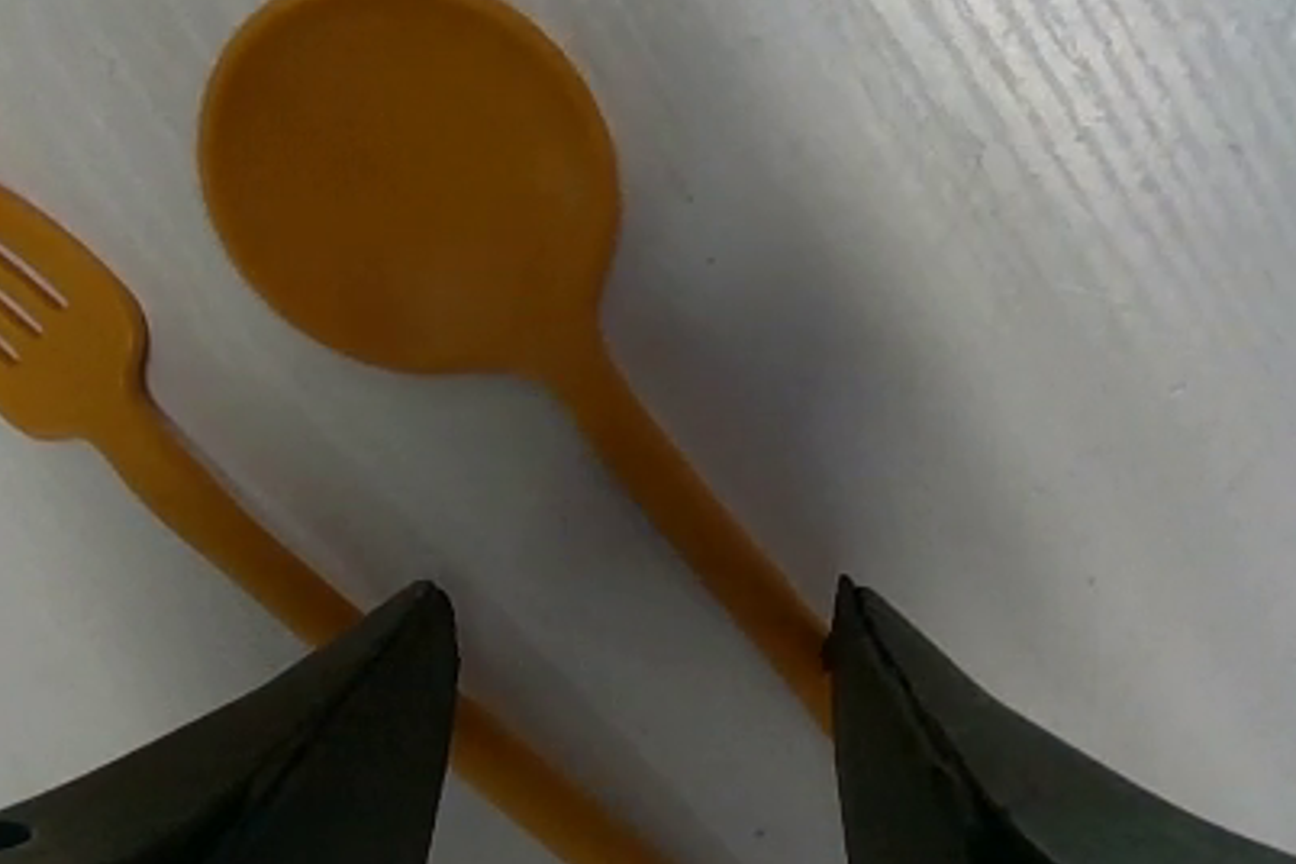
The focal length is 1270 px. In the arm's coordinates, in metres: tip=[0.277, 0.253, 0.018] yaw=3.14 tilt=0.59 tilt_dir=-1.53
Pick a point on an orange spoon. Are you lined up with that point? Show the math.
Orange spoon: pixel (411, 169)
Going straight down, the gripper lands at: (644, 591)
Offset right in the image ≈ -0.025 m
Offset up in the image ≈ 0.051 m
Image right, in the arm's axes = (cos(yaw), sin(yaw)) = (cos(3.14), sin(3.14)) = (-1.000, 0.002)
Image up, in the arm's axes = (-sin(yaw), cos(yaw)) = (-0.002, -1.000)
Move = offset right × image right + offset up × image up = -0.025 × (-1.000, 0.002) + 0.051 × (-0.002, -1.000) = (0.025, -0.051) m
Target = tip + move = (0.277, 0.253) + (0.025, -0.051) = (0.302, 0.202) m
Length of the move = √(0.025² + (-0.051)²) = 0.057 m
Lined up (within 0.02 m)? 0.057 ≥ 0.02, so no
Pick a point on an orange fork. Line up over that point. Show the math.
Orange fork: pixel (17, 307)
Going straight down, the gripper lands at: (644, 591)
Offset right in the image ≈ -0.072 m
Offset up in the image ≈ 0.035 m
Image right, in the arm's axes = (cos(yaw), sin(yaw)) = (cos(3.14), sin(3.14)) = (-1.000, 0.002)
Image up, in the arm's axes = (-sin(yaw), cos(yaw)) = (-0.002, -1.000)
Move = offset right × image right + offset up × image up = -0.072 × (-1.000, 0.002) + 0.035 × (-0.002, -1.000) = (0.072, -0.035) m
Target = tip + move = (0.277, 0.253) + (0.072, -0.035) = (0.349, 0.218) m
Length of the move = √(0.072² + (-0.035)²) = 0.080 m
Lined up before moving (within 0.02 m)? 0.080 ≥ 0.02, so no
